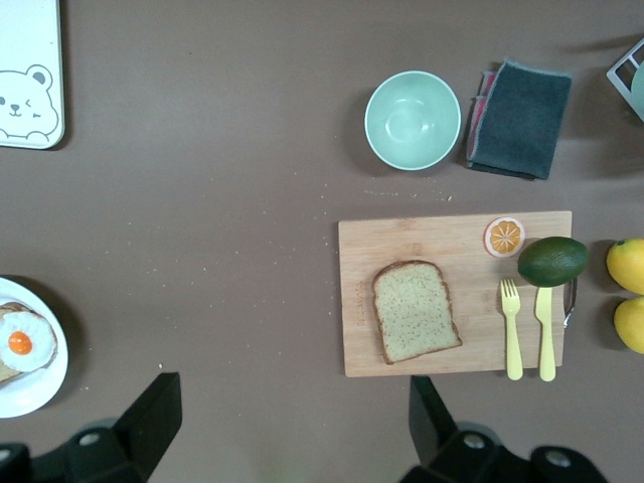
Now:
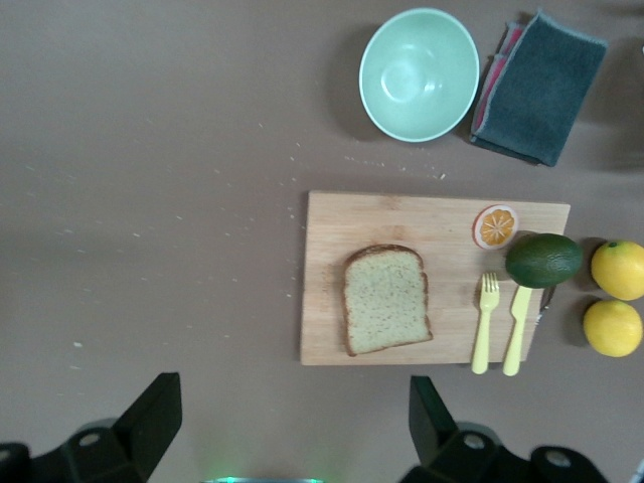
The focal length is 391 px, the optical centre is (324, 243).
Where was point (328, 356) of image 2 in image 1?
[369, 367]
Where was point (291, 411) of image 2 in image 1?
[341, 424]
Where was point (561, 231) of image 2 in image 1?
[568, 235]
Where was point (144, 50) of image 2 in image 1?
[207, 129]
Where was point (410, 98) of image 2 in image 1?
[411, 138]
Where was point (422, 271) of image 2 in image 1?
[442, 280]
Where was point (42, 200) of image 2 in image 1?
[137, 247]
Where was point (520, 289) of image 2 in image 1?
[540, 292]
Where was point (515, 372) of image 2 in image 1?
[553, 378]
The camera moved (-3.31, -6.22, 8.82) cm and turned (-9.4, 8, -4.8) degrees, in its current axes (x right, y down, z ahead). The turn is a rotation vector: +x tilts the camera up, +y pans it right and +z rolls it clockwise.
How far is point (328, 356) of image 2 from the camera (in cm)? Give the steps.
Same point in image 1: (369, 367)
Lens distortion: small
Without the rotation = (369, 367) rotated by (9.4, -8, 4.8) degrees = (306, 300)
Disparity in y = 300 − 356 = -56 px
Pixels from centre = 300 − 243 = 57 px
Depth = (focal length × move down − pixels from centre × move ahead) / disparity = (391 × (-6.22) − 57 × 8.82) / (-56) = (-2432.02 − 502.74) / (-56) = -2934.76 / (-56) = 52.4 cm
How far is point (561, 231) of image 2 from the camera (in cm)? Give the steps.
Same point in image 1: (568, 235)
Lens distortion: small
Without the rotation = (568, 235) rotated by (9.4, -8, 4.8) degrees = (503, 190)
Disparity in x = 503 − 561 = -58 px
Pixels from centre = 503 − 324 = 179 px
Depth = (focal length × move right − pixels from centre × move ahead) / disparity = (391 × (-3.31) − 179 × 8.82) / (-58) = (-1294.21 − 1578.78) / (-58) = -2872.99 / (-58) = 49.5 cm
